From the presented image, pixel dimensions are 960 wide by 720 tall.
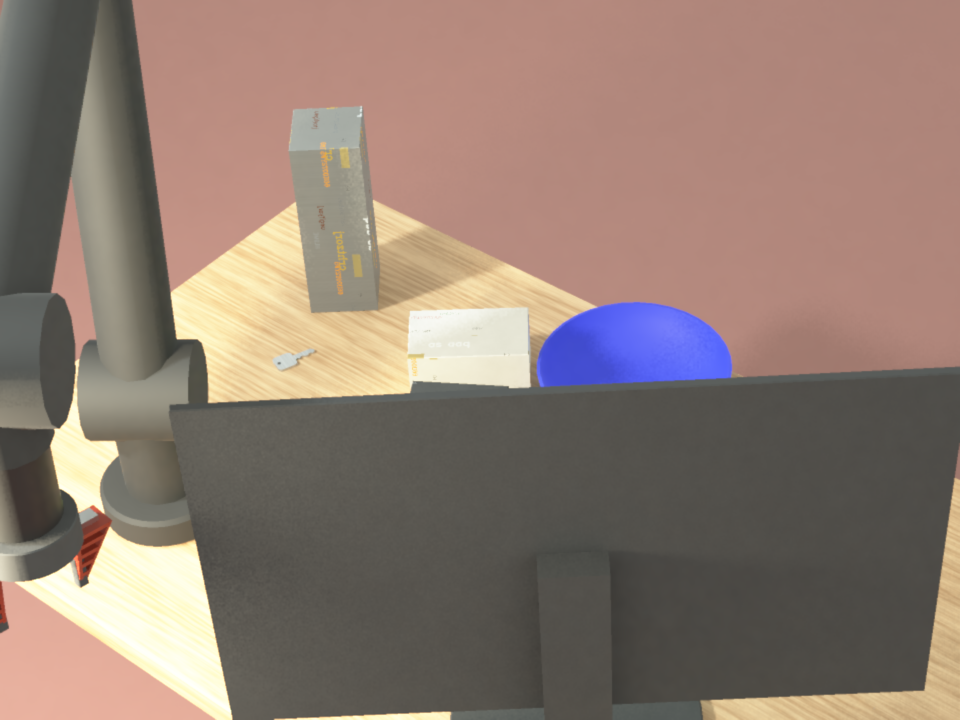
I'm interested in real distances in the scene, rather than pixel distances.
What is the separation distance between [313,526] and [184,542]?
18.20 inches

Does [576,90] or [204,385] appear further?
[576,90]

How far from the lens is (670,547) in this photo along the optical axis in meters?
1.590

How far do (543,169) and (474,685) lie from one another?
6.202 feet

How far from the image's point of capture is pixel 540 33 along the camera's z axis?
3799mm

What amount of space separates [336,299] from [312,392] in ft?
0.425

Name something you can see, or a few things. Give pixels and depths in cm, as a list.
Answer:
- key (290,360): 219.0 cm

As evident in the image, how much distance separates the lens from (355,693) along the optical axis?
5.577 ft

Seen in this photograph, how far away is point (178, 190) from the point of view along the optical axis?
11.477ft

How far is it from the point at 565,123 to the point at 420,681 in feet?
6.620

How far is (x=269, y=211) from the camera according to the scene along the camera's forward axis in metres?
3.442

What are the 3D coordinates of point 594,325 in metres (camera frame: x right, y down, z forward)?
(0.119, -0.036, 2.158)

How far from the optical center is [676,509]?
1.562 metres

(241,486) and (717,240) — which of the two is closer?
(241,486)

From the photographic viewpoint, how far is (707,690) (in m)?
1.704

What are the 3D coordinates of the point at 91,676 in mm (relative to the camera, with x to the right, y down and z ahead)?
(-507, 413, 2717)

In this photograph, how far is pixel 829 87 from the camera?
142.69 inches

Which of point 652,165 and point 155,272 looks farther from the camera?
point 652,165
